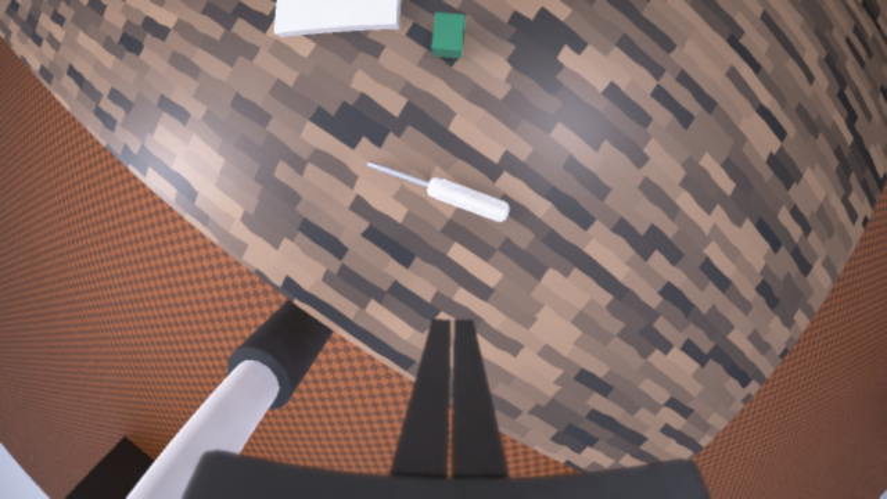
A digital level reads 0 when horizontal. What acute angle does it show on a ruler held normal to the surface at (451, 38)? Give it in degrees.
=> ~90 deg
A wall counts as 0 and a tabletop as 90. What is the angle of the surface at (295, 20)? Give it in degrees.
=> ~90 deg
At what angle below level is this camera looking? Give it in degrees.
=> ~75 deg
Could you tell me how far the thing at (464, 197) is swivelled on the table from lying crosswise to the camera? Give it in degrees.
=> ~20 deg
